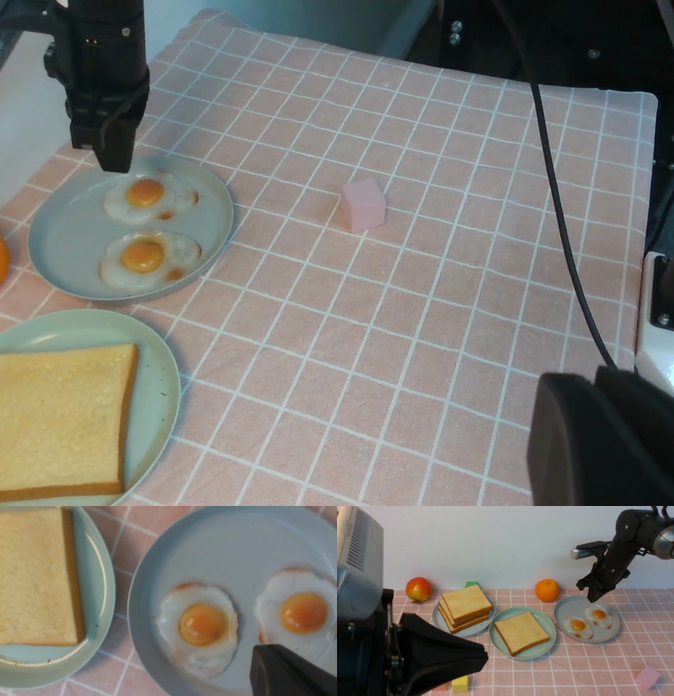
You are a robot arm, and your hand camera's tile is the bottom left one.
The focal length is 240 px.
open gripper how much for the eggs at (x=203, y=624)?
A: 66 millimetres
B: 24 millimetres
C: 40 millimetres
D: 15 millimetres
A
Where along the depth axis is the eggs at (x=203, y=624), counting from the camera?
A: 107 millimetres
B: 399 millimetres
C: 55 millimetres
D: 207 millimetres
D
